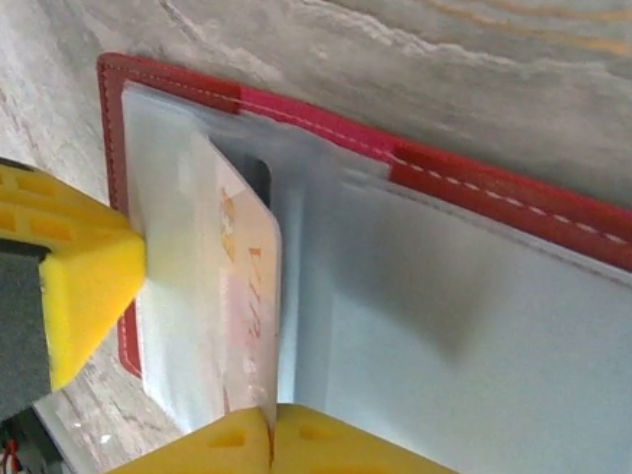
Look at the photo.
Question: Depth estimate for the surface at (519, 372), please.
a. 0.021 m
b. 0.041 m
c. 0.083 m
Answer: c

Question: Depth estimate for the pale credit card seen at (252, 286), please.
a. 0.049 m
b. 0.024 m
c. 0.012 m
d. 0.099 m
Answer: d

Question: Depth estimate for the surface at (174, 130), please.
a. 0.248 m
b. 0.128 m
Answer: b

Question: Depth estimate for the surface at (26, 130), please.
a. 1.035 m
b. 0.483 m
c. 0.226 m
Answer: c

